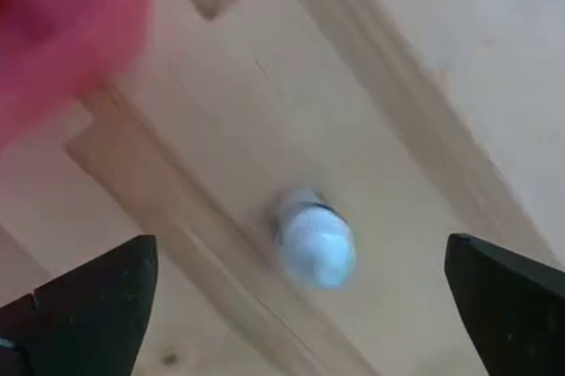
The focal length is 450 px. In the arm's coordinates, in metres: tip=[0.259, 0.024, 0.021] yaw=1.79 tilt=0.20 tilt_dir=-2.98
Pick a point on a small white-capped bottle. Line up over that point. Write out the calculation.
Small white-capped bottle: pixel (315, 235)
Spot straight below the gripper: (315, 262)
Gap right in the image ≈ -0.001 m
Gap up in the image ≈ 0.008 m
Image right, in the arm's axes = (cos(yaw), sin(yaw)) = (cos(1.79), sin(1.79)) = (-0.217, 0.976)
Image up, in the arm's axes = (-sin(yaw), cos(yaw)) = (-0.976, -0.217)
Move = gap right × image right + gap up × image up = -0.001 × (-0.217, 0.976) + 0.008 × (-0.976, -0.217) = (-0.008, -0.003) m
Target = tip + move = (0.259, 0.024) + (-0.008, -0.003) = (0.251, 0.021) m
Distance to move = √((-0.008)² + (-0.003)²) = 0.009 m
Already lined up (within 0.02 m)? 0.009 < 0.02, so yes
